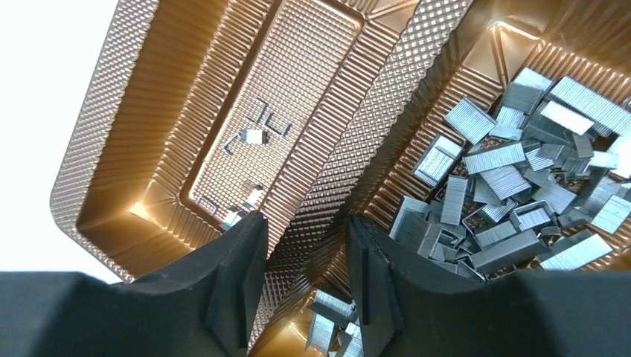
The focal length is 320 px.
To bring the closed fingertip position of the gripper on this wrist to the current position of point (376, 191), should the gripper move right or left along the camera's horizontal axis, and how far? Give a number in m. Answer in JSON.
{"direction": "right", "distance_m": 0.032}

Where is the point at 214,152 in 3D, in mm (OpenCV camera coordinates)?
(-56, -15, 185)

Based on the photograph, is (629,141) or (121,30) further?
(121,30)

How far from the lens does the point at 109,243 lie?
0.539ft

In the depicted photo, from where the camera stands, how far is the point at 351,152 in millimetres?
113

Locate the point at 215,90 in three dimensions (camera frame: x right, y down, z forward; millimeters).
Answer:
(-53, -48, 176)

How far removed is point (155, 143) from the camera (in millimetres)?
180

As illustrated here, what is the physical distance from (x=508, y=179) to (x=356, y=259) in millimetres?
68

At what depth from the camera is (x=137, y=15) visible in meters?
0.141

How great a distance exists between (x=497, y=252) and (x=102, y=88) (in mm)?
187

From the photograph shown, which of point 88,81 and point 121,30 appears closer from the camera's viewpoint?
point 121,30

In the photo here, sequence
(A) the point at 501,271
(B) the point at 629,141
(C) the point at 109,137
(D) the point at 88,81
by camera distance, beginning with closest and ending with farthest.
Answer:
(B) the point at 629,141 < (A) the point at 501,271 < (C) the point at 109,137 < (D) the point at 88,81

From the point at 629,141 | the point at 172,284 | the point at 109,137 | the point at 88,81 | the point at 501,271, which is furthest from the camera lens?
the point at 88,81

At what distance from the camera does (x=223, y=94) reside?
176 millimetres

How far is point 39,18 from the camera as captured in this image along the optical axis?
231mm

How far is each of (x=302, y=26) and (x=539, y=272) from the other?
15.8cm

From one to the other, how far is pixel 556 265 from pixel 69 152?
21.9cm

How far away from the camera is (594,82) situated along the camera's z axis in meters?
0.123

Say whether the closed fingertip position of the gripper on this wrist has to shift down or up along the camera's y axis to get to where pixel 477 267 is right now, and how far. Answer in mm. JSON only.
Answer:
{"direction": "down", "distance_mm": 18}

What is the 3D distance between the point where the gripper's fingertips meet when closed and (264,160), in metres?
0.044

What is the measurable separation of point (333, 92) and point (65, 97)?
0.654 ft

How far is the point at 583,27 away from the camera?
0.378ft

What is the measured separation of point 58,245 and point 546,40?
12.84 inches

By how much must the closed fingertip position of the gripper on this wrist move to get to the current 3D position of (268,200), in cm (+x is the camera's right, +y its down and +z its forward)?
(-2.1, -0.6, 2.7)

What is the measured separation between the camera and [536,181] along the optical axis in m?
0.122

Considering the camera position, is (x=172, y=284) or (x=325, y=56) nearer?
(x=172, y=284)

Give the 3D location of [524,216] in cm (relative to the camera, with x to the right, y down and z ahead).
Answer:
(8.2, 1.5, 12.4)
